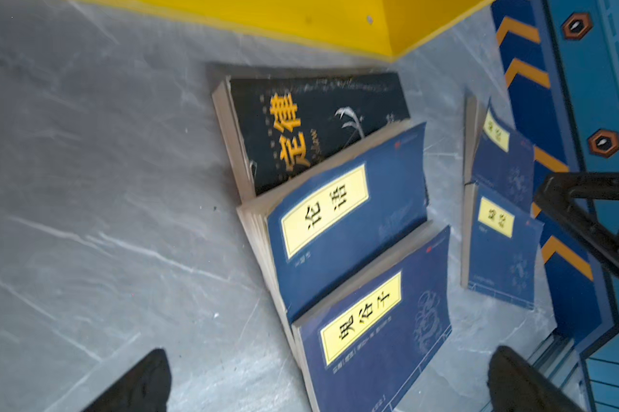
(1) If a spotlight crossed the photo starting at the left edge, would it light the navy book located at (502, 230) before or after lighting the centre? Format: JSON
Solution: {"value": "after"}
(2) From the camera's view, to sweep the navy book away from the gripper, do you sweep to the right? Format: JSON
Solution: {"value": "yes"}
